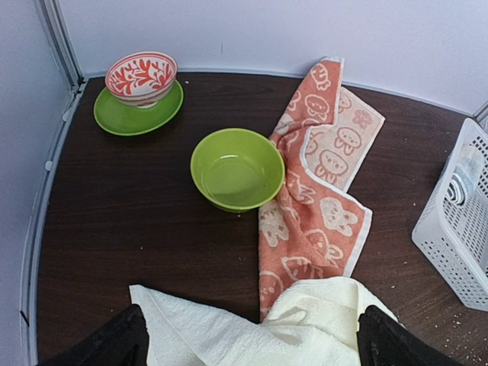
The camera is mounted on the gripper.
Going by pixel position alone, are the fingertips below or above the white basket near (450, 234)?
The fingertips appear below the white basket near (450, 234) in the photo.

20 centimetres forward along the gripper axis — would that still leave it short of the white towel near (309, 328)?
No.

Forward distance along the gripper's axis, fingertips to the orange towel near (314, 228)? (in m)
The orange towel near (314, 228): 0.21 metres.

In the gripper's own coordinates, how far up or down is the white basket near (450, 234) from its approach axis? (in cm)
The gripper should go 7 centimetres down.

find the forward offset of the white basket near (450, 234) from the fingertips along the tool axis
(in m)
0.15 metres forward.

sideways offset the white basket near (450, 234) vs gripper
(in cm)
Maybe 25 centimetres right.

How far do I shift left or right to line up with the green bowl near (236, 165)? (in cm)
2 centimetres left or so.

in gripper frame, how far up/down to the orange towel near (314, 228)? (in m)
Move the gripper 0.09 metres down.

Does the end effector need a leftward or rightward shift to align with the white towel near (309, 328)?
right

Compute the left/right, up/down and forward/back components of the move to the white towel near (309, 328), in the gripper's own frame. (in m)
You'd move 0.06 metres right, 0.16 metres down and 0.10 metres forward.

